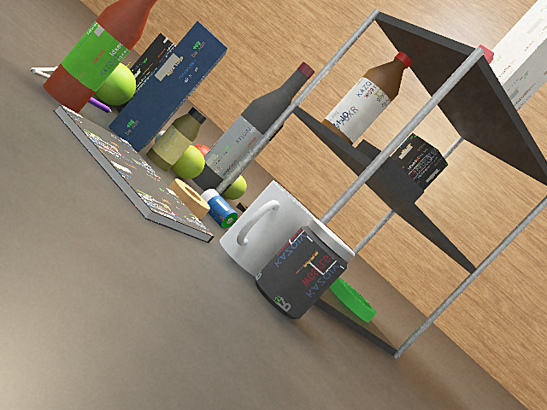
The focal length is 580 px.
Given the box at (168,87) and the jar at (303,269), return the one closer to the camera.
Answer:
jar
Report the depth value at the point at (152,62). Report lengths in cm. A rough figure will do. Number only.
Answer:
110
Distance of the mug at (265,228) from the lens (cm)? A rough figure will do. Number only.
Answer:
78
which is deeper the point at (415,32) or the point at (239,196)
Answer:
point at (239,196)
Estimate depth: the point at (382,316). Report lengths in cm. A rough figure will do. Number only.
Answer:
158
